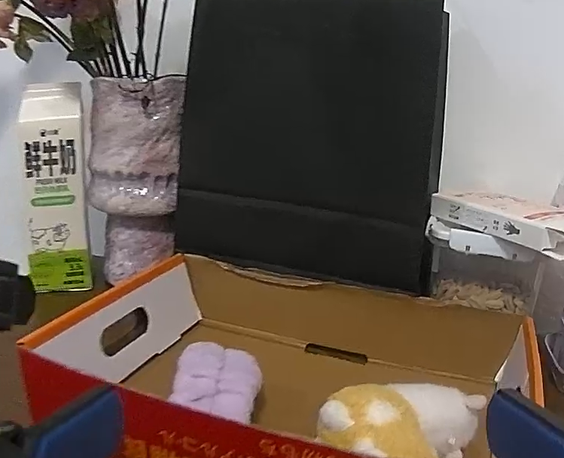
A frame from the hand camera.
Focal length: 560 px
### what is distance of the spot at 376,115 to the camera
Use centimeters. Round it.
In this image, the depth of the spot at 376,115 is roughly 48 cm.

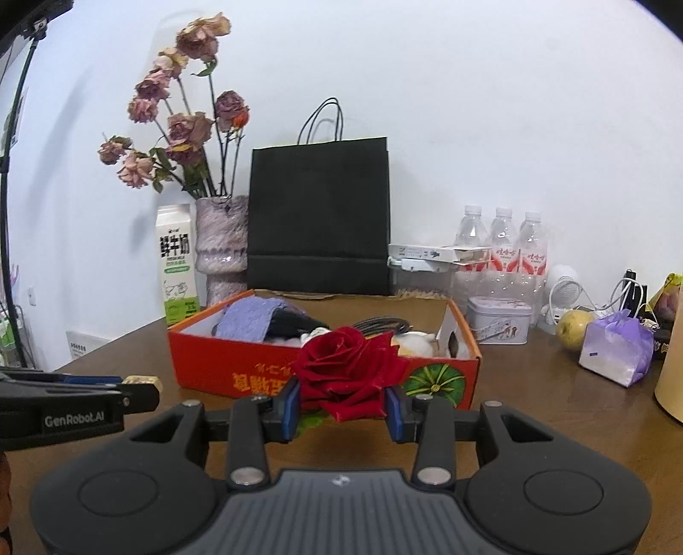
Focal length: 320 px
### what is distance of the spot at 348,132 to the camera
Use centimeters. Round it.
In this image, the depth of the spot at 348,132 is roughly 57 cm.

